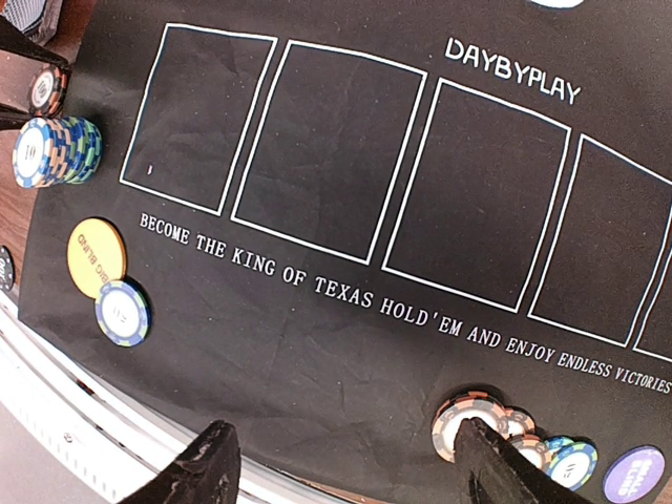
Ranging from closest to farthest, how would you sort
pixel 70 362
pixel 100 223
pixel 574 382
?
pixel 574 382 < pixel 100 223 < pixel 70 362

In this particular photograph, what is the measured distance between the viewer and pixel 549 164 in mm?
149

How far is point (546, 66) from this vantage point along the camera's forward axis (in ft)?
0.47

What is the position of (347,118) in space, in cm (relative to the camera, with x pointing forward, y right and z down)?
(15.9, 0.3, -6.1)

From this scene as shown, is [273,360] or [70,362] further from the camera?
[70,362]

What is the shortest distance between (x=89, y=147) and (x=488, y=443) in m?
0.23

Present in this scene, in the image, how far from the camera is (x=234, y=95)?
0.539 feet

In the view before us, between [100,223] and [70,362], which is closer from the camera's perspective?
[100,223]

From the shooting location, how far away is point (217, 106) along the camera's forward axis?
16.6 centimetres

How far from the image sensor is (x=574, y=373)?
0.15 m

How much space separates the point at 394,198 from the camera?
16.0 cm

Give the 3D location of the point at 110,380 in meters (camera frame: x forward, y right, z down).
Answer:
(0.180, -0.143, 0.082)

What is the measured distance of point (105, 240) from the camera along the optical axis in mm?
178

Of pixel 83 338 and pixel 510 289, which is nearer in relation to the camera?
pixel 510 289

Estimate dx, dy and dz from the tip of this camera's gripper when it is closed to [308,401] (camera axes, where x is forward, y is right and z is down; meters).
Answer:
(0.081, -0.018, 0.024)

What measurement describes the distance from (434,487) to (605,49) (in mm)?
262

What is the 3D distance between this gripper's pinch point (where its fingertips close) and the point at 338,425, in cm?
8.9

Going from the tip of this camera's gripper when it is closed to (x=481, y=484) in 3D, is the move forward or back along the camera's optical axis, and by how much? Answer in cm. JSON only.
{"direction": "back", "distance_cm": 2.1}

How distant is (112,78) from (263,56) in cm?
10.0

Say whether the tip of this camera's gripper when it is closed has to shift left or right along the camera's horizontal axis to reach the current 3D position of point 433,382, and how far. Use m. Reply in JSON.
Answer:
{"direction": "right", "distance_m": 0.044}

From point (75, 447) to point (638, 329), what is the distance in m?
0.41

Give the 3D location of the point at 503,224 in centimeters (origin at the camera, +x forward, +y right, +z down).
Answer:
(15.5, 7.6, -1.1)

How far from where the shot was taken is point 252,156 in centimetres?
16.6

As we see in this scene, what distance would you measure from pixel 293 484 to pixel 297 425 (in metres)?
0.05

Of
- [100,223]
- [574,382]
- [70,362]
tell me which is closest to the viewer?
[574,382]

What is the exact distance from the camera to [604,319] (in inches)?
5.94

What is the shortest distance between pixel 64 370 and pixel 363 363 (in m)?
0.22
